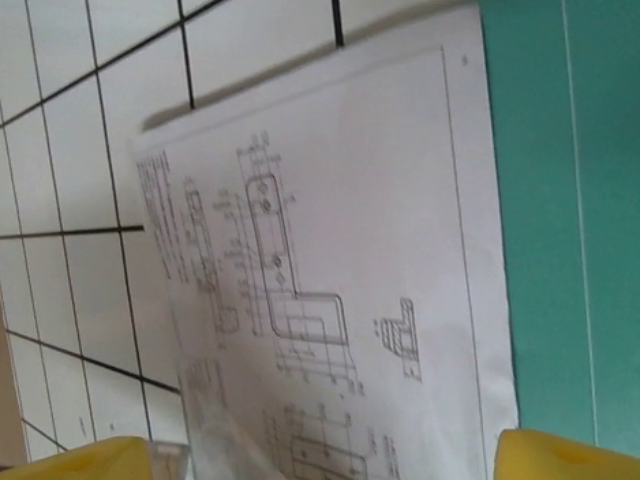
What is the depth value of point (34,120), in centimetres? 42.1
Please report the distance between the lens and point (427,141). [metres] 0.177
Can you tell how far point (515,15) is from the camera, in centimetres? 15.4
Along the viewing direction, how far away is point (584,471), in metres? 0.072
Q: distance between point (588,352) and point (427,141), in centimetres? 8.0
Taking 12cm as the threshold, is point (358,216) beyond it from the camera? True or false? true
